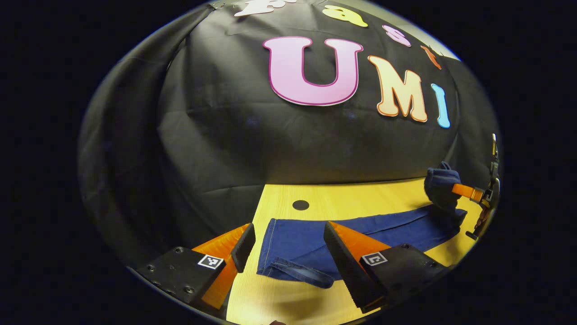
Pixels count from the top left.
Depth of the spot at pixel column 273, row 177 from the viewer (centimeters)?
55.2cm
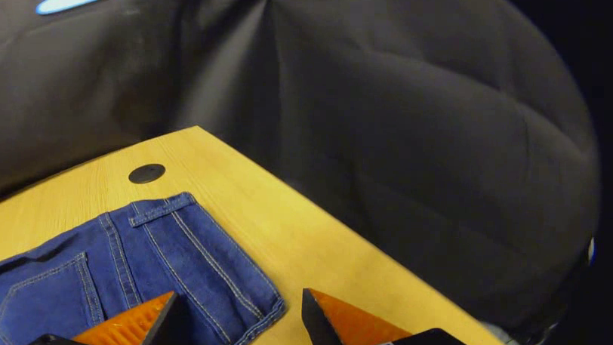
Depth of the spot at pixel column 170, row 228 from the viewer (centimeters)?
17.2cm
